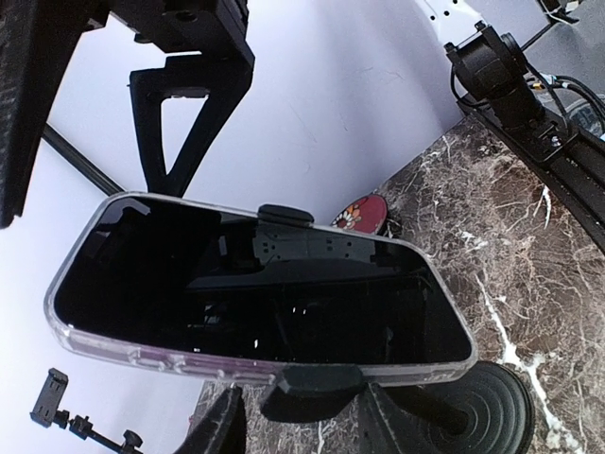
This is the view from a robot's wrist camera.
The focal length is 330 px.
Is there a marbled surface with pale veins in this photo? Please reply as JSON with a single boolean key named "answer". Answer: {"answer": true}
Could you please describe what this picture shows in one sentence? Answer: A black gripper holds a phone in a clear case above a brown marbled surface, with a pale wall, a round black base and other black robotic equipment around it.
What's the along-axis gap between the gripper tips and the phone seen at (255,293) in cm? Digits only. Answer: 2.8
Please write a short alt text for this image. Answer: Robot gripper holding a phone in a clear case over a brown marbled surface.
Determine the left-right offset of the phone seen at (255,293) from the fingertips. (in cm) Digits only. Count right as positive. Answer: -1.6
